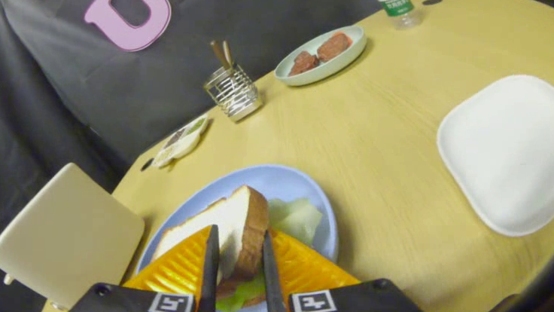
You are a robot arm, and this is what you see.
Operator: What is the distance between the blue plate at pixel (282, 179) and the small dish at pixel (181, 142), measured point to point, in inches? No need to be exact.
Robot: Around 16 inches
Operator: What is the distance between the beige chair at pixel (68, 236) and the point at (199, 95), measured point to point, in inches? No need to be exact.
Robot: Around 28 inches
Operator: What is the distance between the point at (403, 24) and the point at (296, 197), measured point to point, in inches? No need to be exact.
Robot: Around 17 inches
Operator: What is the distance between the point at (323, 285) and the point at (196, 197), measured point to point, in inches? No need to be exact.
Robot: Around 9 inches
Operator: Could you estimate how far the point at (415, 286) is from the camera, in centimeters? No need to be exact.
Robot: Around 11 centimeters
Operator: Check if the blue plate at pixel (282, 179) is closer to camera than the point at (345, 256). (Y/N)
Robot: N
